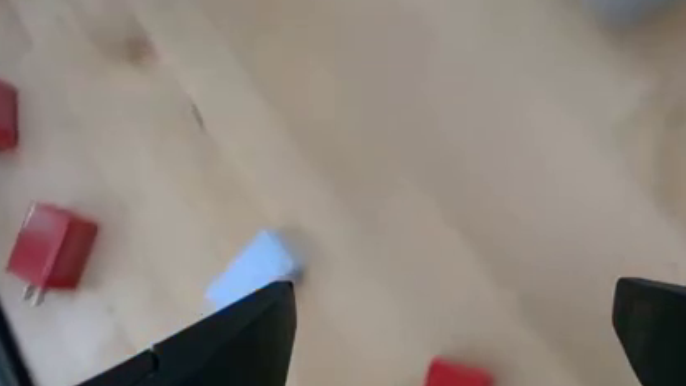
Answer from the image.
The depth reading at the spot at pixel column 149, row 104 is forty-four centimetres.
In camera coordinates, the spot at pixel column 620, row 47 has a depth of twenty-nine centimetres.
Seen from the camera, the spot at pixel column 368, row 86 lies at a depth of thirty-six centimetres.
